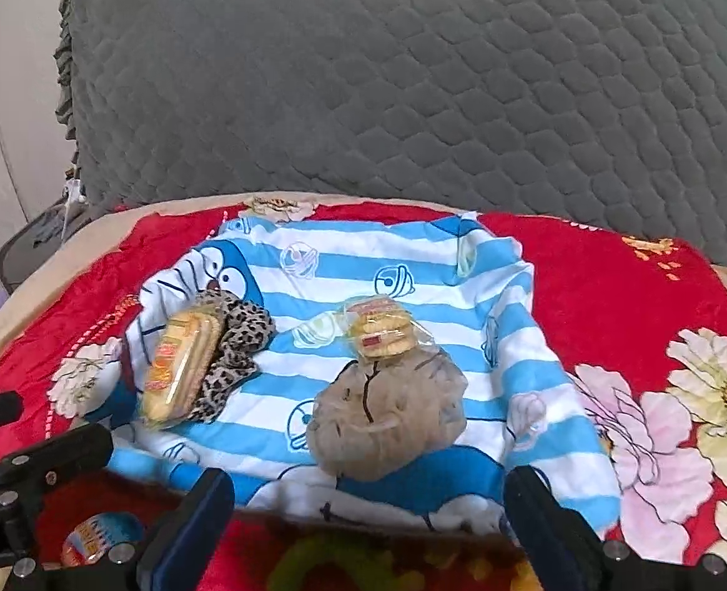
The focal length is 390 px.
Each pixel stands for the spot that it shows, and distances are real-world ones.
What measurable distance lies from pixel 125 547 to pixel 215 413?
191 mm

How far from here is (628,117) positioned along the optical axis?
0.40 metres

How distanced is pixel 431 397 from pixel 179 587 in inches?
6.25

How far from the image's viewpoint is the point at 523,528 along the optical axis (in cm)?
7.9

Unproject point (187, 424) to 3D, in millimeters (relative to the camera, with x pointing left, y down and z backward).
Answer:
(127, 87, -242)

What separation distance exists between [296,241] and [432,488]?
0.24m

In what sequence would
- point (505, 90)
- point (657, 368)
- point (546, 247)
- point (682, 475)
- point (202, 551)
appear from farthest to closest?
point (505, 90) → point (546, 247) → point (657, 368) → point (682, 475) → point (202, 551)

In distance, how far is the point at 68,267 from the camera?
0.46m

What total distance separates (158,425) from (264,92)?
489 mm

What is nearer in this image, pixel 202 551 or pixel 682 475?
pixel 202 551

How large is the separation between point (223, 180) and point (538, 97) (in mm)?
490

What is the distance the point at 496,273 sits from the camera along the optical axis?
28.0 centimetres

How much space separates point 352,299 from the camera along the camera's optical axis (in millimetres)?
328

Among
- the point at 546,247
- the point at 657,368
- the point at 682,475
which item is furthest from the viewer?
the point at 546,247

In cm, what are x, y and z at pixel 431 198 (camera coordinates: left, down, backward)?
(-9.6, -14.2, -53.6)

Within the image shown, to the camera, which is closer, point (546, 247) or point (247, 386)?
point (247, 386)

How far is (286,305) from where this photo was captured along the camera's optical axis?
1.080 feet

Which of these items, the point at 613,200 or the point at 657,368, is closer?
the point at 657,368

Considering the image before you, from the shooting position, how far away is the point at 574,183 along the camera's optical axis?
18.56 inches

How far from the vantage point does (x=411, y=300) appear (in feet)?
1.06

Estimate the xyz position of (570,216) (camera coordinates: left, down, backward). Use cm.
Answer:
(-29.6, -12.7, -49.4)

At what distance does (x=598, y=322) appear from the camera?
0.29 metres

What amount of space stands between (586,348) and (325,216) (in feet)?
1.10
